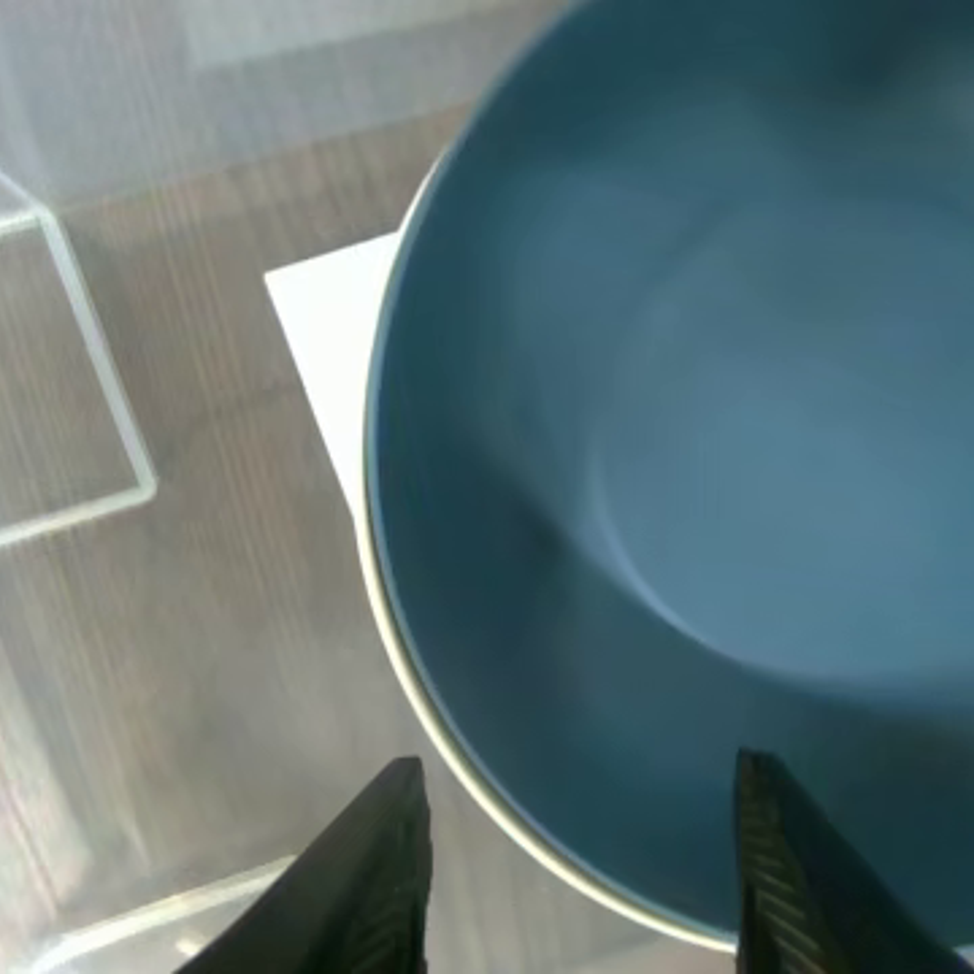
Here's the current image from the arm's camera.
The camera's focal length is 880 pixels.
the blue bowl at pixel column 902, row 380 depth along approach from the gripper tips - 136 mm
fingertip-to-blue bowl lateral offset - right 83 mm
